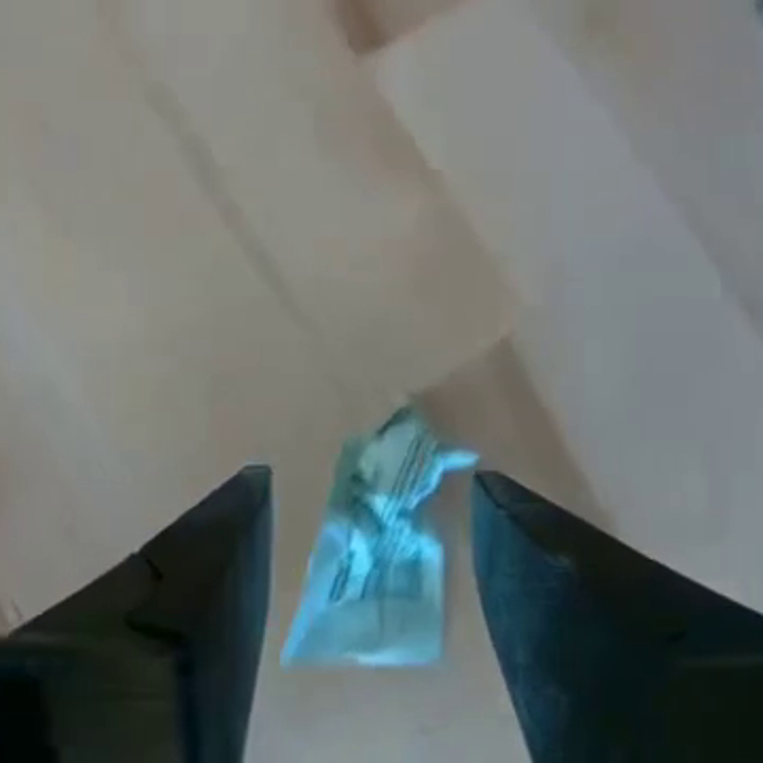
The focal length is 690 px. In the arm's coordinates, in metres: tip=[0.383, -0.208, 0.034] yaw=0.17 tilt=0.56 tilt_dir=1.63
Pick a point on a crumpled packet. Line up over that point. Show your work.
Crumpled packet: at (376, 556)
Where the gripper would land: (360, 513)
Offset right in the picture: about 0.003 m
Offset up in the picture: about -0.009 m
Picture right, in the arm's axes = (cos(yaw), sin(yaw)) = (cos(0.17), sin(0.17)) = (0.986, 0.169)
Picture up, in the arm's axes = (-sin(yaw), cos(yaw)) = (-0.169, 0.986)
Move = offset right * picture right + offset up * picture up = 0.003 * (0.986, 0.169) + (-0.009) * (-0.169, 0.986) = (0.004, -0.008) m
New position = tip + move = (0.383, -0.208) + (0.004, -0.008) = (0.387, -0.216) m
Distance to move = sqrt(0.004^2 + (-0.008)^2) = 0.009 m
Lined up before moving (within 0.02 m)? 0.009 < 0.02, so yes
